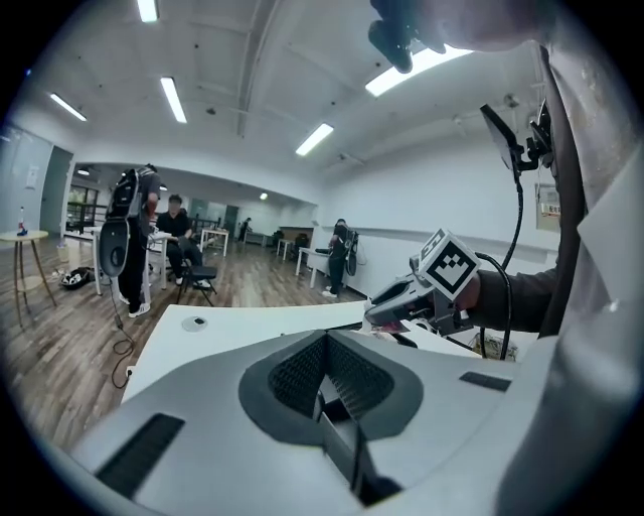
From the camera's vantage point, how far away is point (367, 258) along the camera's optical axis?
3.137 m

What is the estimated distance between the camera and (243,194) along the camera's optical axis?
504.5 centimetres

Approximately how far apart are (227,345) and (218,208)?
6.020 metres

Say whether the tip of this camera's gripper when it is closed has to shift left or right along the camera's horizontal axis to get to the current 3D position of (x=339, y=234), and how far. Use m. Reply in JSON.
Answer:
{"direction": "right", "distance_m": 0.263}

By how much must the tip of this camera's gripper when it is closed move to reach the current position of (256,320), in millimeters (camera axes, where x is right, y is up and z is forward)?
(-199, -128, 275)

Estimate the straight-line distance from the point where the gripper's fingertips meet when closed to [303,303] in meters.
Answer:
2.307

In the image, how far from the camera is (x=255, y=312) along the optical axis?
42.4 cm

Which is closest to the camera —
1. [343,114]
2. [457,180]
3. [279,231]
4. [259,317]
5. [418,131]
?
[259,317]

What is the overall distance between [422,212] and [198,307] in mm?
2779

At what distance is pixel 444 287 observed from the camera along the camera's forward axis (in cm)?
16.9

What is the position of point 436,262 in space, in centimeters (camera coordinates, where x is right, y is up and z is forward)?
(14.4, -0.8, 17.1)

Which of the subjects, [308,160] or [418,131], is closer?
[418,131]

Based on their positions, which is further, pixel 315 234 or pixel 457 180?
pixel 315 234

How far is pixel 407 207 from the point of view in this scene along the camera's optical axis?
2386mm

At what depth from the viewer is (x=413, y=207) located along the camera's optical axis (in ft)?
7.521

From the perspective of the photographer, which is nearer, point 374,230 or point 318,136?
point 318,136

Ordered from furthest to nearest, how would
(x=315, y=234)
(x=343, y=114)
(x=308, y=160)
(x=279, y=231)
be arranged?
(x=279, y=231)
(x=315, y=234)
(x=308, y=160)
(x=343, y=114)

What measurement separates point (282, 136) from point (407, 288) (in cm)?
425.0

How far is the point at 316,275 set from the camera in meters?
4.160

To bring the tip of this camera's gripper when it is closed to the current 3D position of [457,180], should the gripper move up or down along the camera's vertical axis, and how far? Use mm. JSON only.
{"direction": "up", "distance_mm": 1147}

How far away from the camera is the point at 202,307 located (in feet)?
1.169

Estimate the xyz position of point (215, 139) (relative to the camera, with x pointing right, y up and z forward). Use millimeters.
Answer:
(-2714, 2911, 2761)

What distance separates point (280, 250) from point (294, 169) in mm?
3236

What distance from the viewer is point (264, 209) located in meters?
5.638

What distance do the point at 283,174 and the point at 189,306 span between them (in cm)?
435.3

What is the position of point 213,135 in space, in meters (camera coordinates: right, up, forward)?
(-2.761, 3.009, 2.696)

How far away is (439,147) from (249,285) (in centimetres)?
397.0
